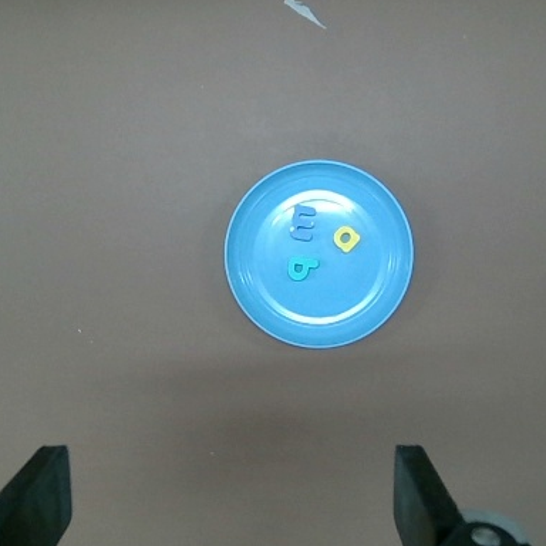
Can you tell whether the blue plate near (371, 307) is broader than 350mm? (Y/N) N
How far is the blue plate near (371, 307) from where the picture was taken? The camera sees the blue plate near (371, 307) at a depth of 0.588m.
